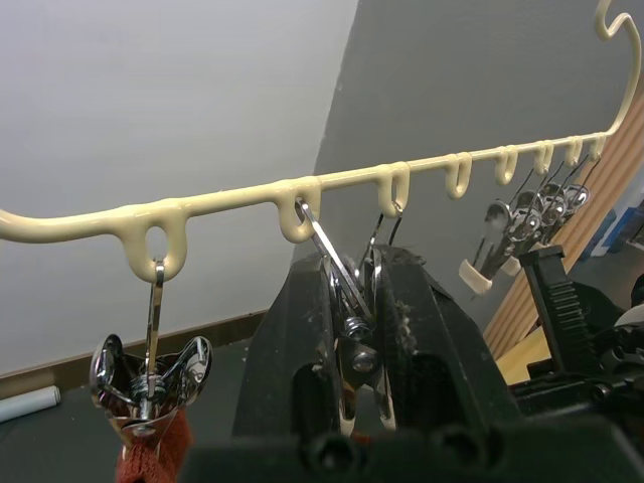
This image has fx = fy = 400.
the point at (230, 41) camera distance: 74.3 cm.
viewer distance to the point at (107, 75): 65.3 cm.
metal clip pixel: (349, 299)
